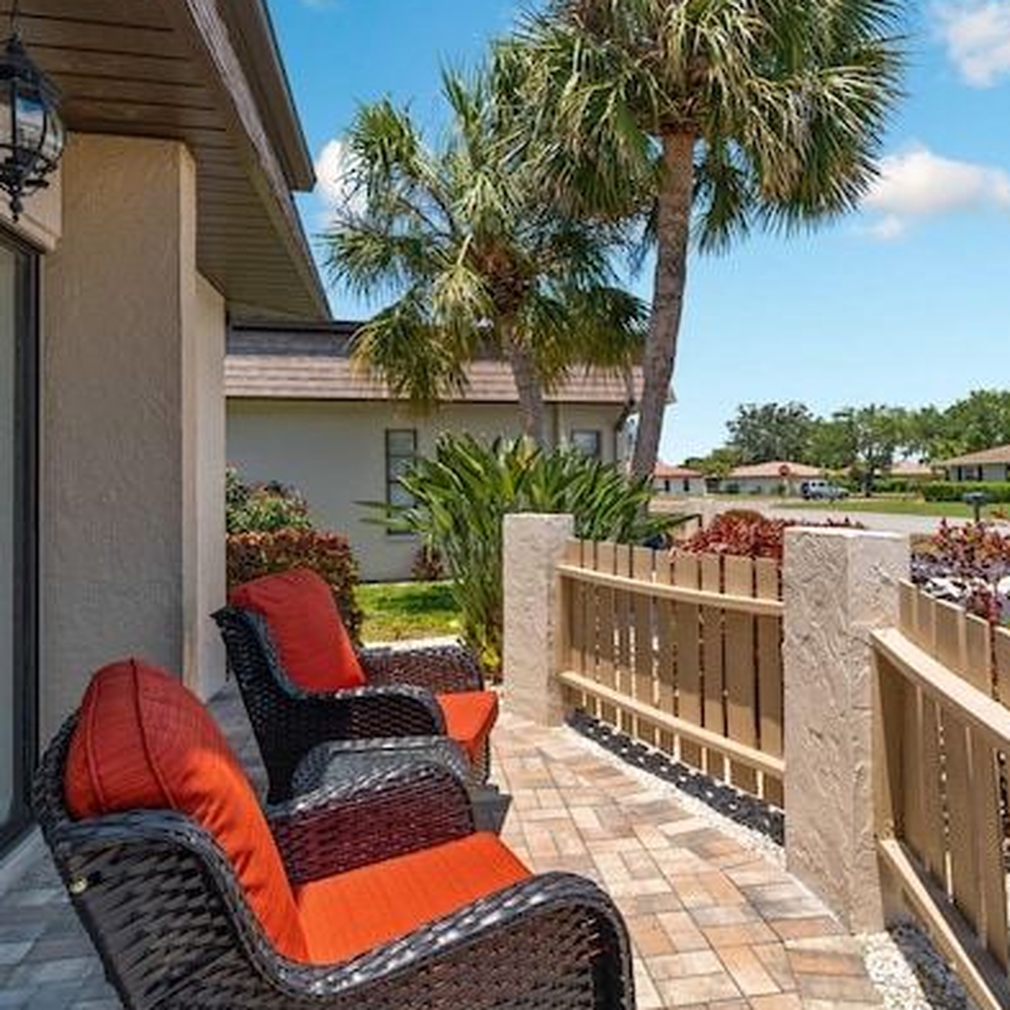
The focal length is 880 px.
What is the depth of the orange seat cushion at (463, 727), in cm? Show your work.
Edges: (474, 691), (474, 764)
Real span ≈ 32.0 cm
Apparent span = 764 - 691 = 73 px
Depth = focal length × real span / apparent span = 880 × 32.0 / 73 = 385.8 cm
